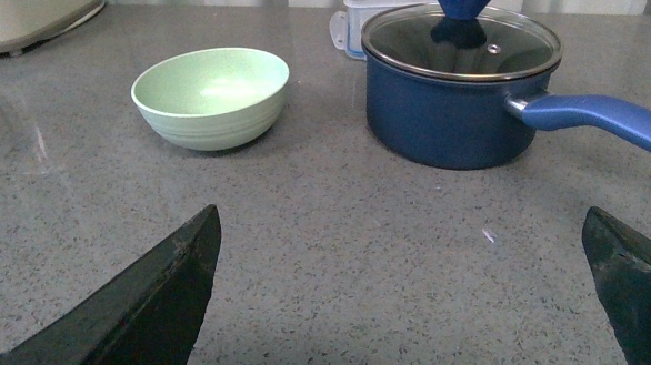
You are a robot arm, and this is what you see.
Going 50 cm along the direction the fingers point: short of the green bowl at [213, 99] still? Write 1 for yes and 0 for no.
0

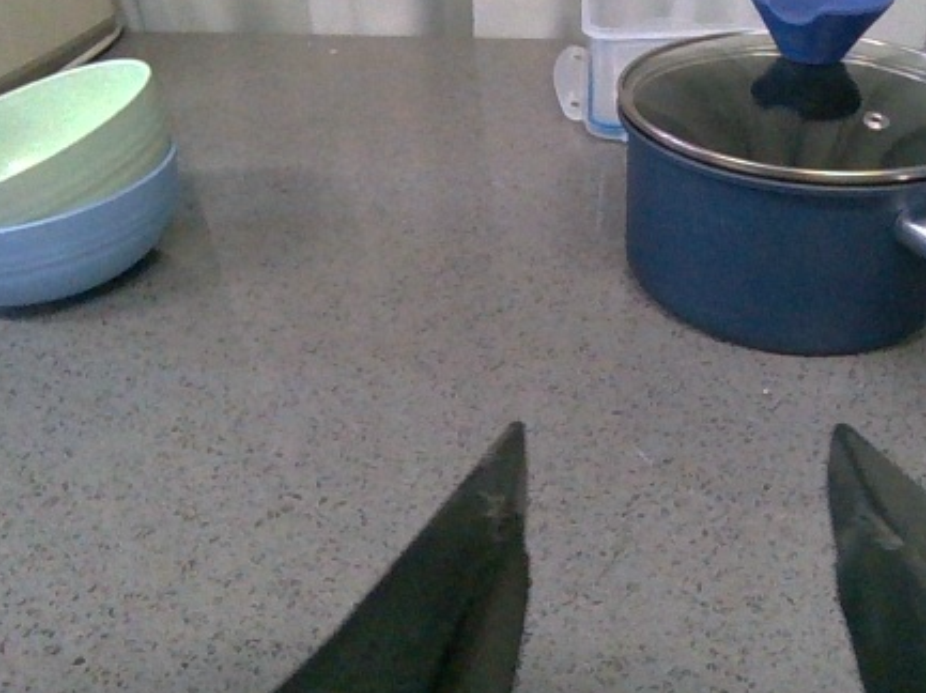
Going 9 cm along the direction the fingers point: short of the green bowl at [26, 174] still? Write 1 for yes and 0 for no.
1

